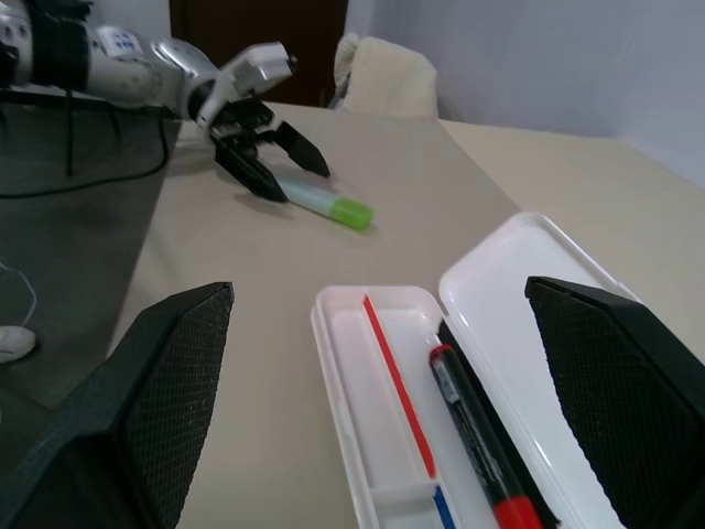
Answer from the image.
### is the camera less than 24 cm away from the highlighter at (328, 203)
no

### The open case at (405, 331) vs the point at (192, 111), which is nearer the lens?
Going with the open case at (405, 331).

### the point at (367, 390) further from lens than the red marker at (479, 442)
yes

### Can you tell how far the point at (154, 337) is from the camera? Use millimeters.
Roughly 68 mm from the viewpoint.

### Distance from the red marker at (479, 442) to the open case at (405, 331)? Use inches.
3.7 in

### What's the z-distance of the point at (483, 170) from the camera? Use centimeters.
Roughly 58.0 cm from the viewpoint.

